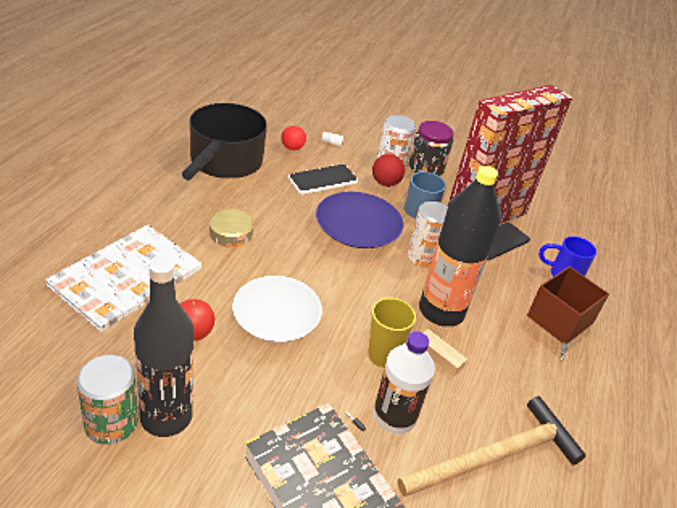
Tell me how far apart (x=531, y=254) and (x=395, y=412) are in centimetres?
57.0

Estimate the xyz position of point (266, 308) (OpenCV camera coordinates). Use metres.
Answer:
(-0.126, 0.096, 1.174)

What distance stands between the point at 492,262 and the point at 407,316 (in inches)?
13.66

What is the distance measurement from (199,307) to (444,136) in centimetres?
72.6

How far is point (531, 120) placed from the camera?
1.279 m

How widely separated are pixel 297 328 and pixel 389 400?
9.24 inches

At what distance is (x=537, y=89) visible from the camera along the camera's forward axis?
131.6cm

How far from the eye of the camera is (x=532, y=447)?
1.032 meters

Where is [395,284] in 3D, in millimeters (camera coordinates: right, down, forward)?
(109, 58, 1273)

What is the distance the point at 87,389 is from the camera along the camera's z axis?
34.55 inches

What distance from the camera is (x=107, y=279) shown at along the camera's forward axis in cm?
115.9

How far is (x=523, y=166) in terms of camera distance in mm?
1370

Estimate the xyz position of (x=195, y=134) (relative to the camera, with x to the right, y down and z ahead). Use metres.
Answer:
(-0.306, -0.256, 1.407)

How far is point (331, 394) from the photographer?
106.2 cm

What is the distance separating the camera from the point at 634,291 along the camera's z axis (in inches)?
53.45

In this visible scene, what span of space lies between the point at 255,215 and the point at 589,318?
0.675m

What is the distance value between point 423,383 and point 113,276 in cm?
57.5

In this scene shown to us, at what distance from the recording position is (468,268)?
3.657ft
